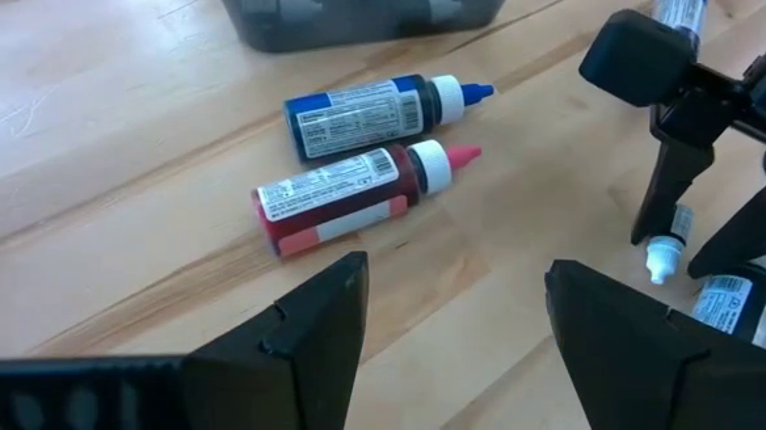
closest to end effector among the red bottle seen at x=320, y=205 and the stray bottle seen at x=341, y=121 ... The red bottle
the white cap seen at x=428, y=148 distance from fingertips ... 11.8 cm
